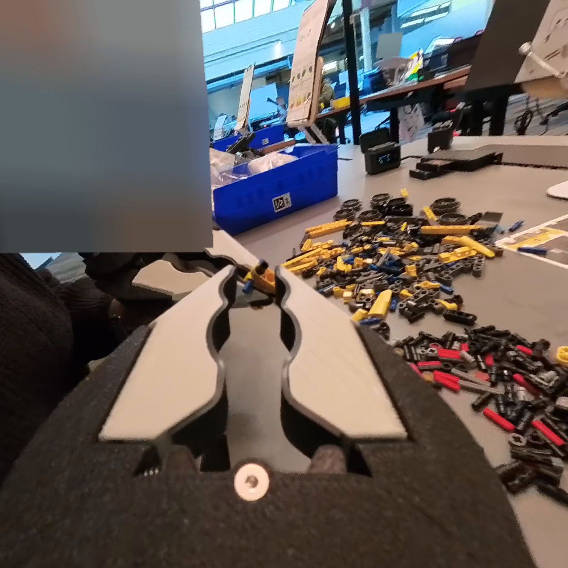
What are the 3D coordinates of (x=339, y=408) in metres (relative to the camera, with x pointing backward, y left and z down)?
(-0.069, -0.013, 0.030)

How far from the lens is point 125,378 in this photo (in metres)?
0.07

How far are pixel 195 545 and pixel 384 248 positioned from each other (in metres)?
0.39

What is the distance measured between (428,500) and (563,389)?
203 millimetres

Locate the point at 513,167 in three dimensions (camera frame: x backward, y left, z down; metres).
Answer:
(-0.564, -0.397, -0.200)

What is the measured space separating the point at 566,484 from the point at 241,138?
1309 mm

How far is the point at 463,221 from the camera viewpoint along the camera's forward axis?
402mm

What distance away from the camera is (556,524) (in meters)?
0.14

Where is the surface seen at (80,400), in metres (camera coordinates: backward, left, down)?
(-0.065, 0.050, 0.029)

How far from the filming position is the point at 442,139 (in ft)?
2.52

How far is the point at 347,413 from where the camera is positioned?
0.07 m

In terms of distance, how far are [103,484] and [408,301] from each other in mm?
278

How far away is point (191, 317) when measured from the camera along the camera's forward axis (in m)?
0.10

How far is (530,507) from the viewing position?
0.15 metres

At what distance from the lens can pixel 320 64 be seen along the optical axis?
1.24 metres

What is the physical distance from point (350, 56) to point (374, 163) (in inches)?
48.32

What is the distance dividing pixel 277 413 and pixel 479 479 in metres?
0.18

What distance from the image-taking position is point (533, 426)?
0.594 feet
